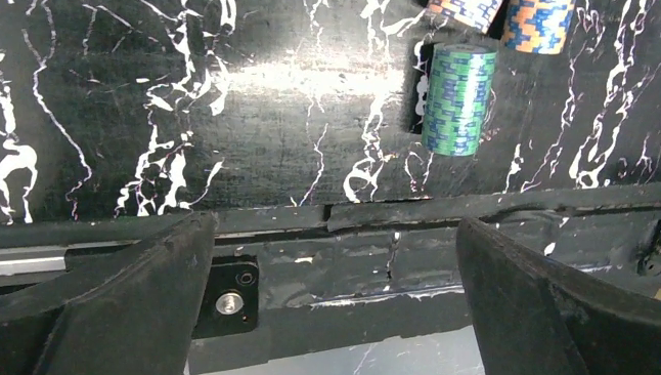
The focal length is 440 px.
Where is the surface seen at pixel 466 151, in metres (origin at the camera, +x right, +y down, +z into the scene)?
(0.090, -0.024, 0.290)

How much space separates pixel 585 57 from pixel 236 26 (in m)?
0.261

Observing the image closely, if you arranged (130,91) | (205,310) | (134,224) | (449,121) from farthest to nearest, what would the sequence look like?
1. (205,310)
2. (134,224)
3. (449,121)
4. (130,91)

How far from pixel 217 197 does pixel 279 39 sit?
4.45 inches

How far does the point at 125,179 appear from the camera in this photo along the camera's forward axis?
0.920ft

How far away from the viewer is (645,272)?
46.7cm

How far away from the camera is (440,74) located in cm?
27.5

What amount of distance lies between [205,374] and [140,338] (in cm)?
31.0

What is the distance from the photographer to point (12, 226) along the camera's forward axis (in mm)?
279

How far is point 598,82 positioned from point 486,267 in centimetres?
30.0

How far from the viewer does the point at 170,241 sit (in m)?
0.116

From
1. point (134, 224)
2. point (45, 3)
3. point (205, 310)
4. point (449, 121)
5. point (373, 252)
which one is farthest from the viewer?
point (373, 252)

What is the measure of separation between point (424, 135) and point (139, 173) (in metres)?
0.188

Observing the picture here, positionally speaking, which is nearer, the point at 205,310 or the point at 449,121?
the point at 449,121

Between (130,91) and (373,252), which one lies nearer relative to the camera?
(130,91)

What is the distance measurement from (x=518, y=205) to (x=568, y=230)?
71 millimetres

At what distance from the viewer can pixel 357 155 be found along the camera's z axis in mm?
316

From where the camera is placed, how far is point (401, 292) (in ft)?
1.284

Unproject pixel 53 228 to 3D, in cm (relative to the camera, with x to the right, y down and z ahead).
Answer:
(-17.9, 2.7, 28.8)

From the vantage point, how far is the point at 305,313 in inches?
14.64

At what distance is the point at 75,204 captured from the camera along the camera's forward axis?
0.915 ft

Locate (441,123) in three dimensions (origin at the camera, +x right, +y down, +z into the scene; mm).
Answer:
(72, -42, 284)

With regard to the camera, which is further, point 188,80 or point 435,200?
point 435,200
